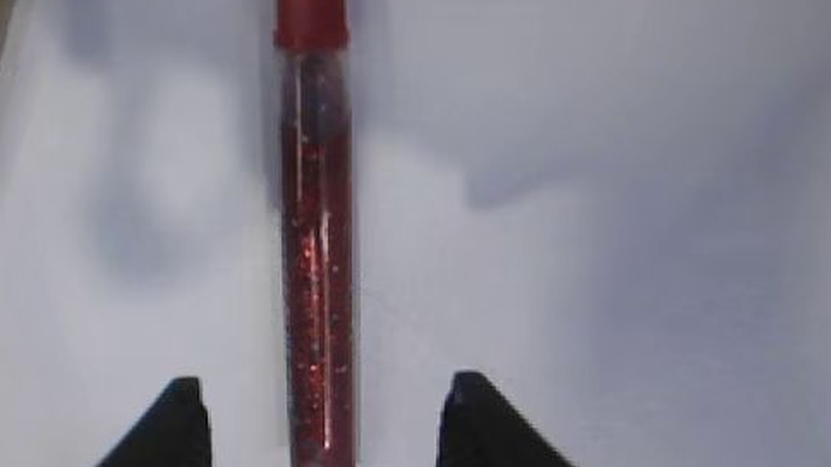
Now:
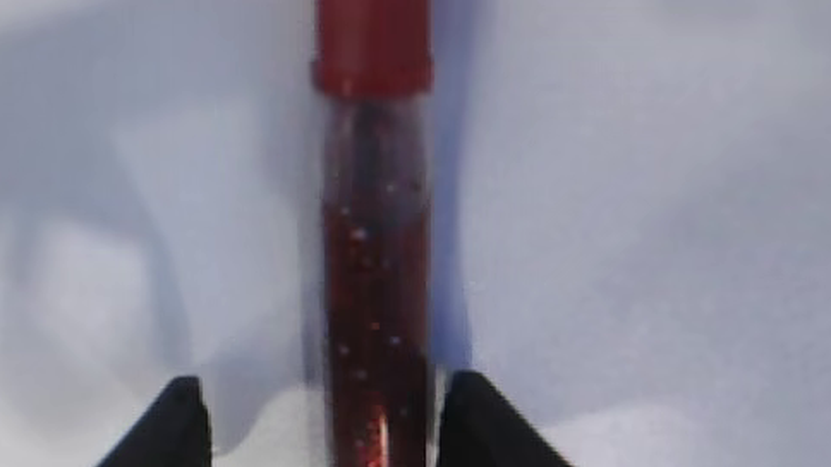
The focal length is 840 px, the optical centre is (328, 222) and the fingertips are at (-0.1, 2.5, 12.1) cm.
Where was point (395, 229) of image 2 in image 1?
[327, 136]
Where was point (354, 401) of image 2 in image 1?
[302, 261]
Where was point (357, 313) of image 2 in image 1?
[304, 194]
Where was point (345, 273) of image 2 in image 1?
[295, 167]
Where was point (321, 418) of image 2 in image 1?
[279, 277]
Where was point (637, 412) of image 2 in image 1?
[509, 294]
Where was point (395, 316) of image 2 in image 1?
[329, 198]
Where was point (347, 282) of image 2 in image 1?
[297, 173]
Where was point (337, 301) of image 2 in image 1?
[290, 188]
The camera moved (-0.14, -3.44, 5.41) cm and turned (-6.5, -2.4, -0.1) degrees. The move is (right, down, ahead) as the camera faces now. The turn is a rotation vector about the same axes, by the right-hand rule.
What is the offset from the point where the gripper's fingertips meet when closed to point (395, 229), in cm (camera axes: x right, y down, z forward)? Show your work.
Same point in image 1: (327, 136)
Lens distortion: small
Without the rotation = (327, 136) rotated by (6.5, 2.4, 0.1) degrees = (363, 38)
Disparity in y = 38 - 229 = -191 px
Pixels from centre = 38 - 222 = -184 px
Depth = (focal length · move down - pixels from centre · move ahead) / disparity = (840 · (-3.44) - (-184) · 5.41) / (-191) = (-2889.6 - (-995.44)) / (-191) = -1894.16 / (-191) = 9.9 cm
Right of the camera = (x - centre x) · depth / focal length = (395 - 328) · 9.9 / 840 = 0.8 cm
Down from the camera = (y - centre y) · depth / focal length = (229 - 222) · 9.9 / 840 = 0.1 cm
From the fingertips = (right, down, depth) - fingertips = (0.8, 0.1, 9.9) - (-0.1, 2.5, 12.1) = (0.9, -2.4, -2.2) cm
Between the fingers? no
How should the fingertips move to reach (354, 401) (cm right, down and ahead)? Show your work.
Same point in image 1: (302, 261)
Lens distortion: small
Without the rotation = (302, 261) rotated by (6.5, 2.4, 0.1) degrees = (337, 166)
Disparity in y = 166 - 401 = -235 px
Pixels from centre = 166 - 222 = -56 px
Depth = (focal length · move down - pixels from centre · move ahead) / disparity = (840 · (-3.44) - (-56) · 5.41) / (-235) = (-2889.6 - (-302.96)) / (-235) = -2586.64 / (-235) = 11.0 cm
Right of the camera = (x - centre x) · depth / focal length = (354 - 328) · 11.0 / 840 = 0.3 cm
Down from the camera = (y - centre y) · depth / focal length = (401 - 222) · 11.0 / 840 = 2.3 cm
From the fingertips = (right, down, depth) - fingertips = (0.3, 2.3, 11.0) - (-0.1, 2.5, 12.1) = (0.4, -0.2, -1.1) cm
Between the fingers? yes
